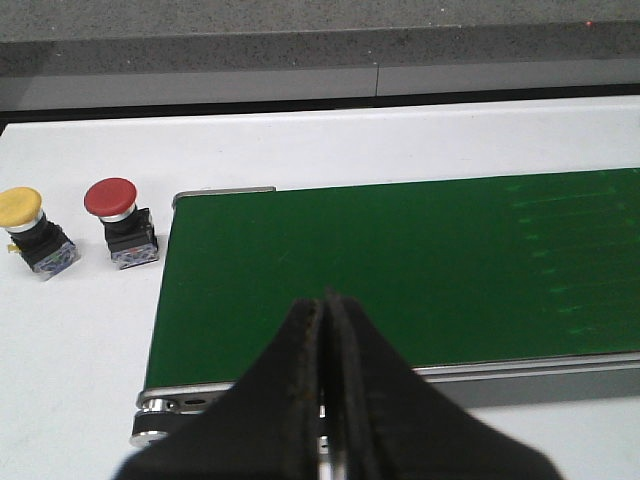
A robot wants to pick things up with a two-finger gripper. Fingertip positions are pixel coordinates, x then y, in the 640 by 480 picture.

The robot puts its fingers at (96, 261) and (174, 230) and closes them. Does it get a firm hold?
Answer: No

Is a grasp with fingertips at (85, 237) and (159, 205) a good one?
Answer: Yes

